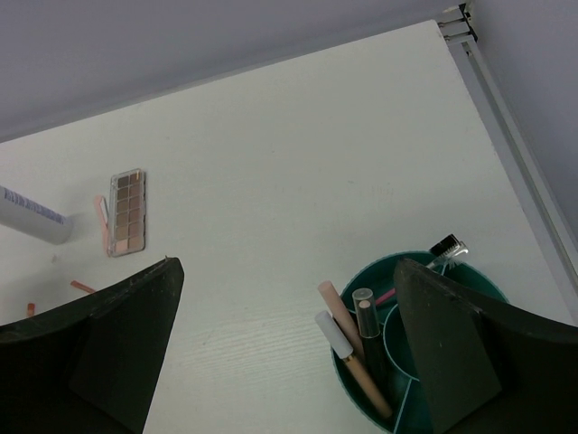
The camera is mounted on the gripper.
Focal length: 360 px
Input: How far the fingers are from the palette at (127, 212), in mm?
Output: 428mm, roughly.
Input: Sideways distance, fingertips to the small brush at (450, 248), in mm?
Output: 136mm to the right, roughly.
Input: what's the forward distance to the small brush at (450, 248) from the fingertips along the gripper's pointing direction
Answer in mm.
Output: Roughly 92mm ahead of the tips.
